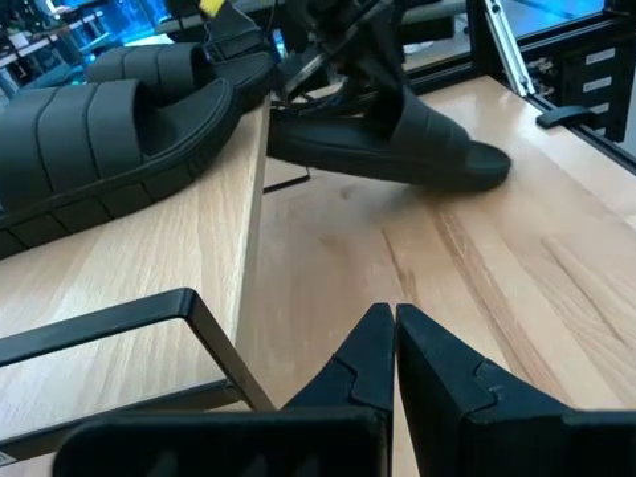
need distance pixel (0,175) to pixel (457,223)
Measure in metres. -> 0.33
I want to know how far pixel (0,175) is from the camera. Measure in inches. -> 9
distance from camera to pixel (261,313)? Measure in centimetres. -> 37
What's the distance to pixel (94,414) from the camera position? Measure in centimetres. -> 14
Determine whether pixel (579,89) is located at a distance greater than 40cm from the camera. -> Yes.
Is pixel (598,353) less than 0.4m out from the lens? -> Yes.
